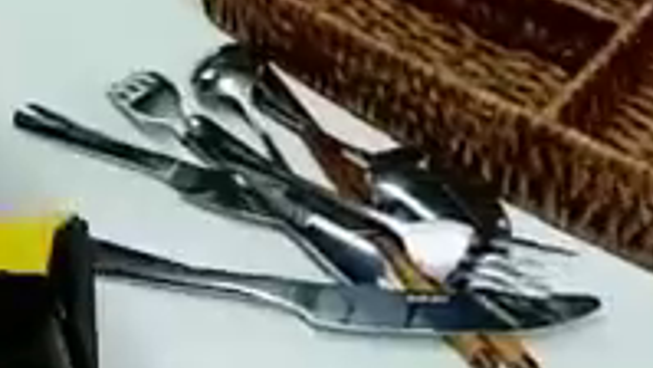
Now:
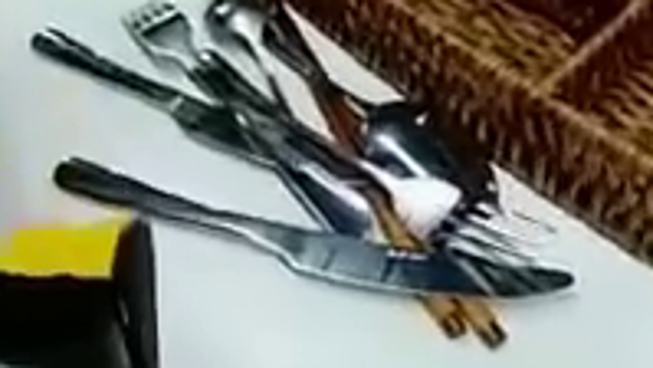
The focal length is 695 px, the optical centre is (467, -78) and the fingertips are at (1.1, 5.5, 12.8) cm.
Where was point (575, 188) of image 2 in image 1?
[588, 214]
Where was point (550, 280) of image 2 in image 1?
[575, 306]
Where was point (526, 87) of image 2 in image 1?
[529, 116]
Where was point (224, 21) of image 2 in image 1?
[211, 85]
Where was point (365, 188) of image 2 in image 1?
[375, 236]
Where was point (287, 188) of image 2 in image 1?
[294, 244]
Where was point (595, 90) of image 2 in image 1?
[595, 116]
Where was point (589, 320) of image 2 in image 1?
[618, 341]
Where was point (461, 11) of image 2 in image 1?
[448, 55]
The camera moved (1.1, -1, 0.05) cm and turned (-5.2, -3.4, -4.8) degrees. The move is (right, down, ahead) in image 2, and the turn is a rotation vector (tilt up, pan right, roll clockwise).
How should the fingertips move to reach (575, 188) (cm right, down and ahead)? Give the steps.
Match in image 1: (588, 214)
Lens distortion: too large to triangulate
Depth by eye ≈ 26.1 cm
Right of the camera ≈ 4.4 cm
Down from the camera ≈ 10.6 cm
From the fingertips = (right, down, depth) - fingertips = (4.4, 10.6, 26.1) - (1.1, 5.5, 12.8) = (3.3, 5.1, 13.3) cm
Is that point where the fingertips would close? no
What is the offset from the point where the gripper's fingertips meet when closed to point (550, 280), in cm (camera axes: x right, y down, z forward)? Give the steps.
Match in image 1: (575, 306)
Lens distortion: too large to triangulate
Depth by eye ≈ 23.9 cm
Right of the camera ≈ 3.2 cm
Down from the camera ≈ 13.6 cm
From the fingertips = (right, down, depth) - fingertips = (3.2, 13.6, 23.9) - (1.1, 5.5, 12.8) = (2.1, 8.1, 11.1) cm
Is that point where the fingertips would close? no
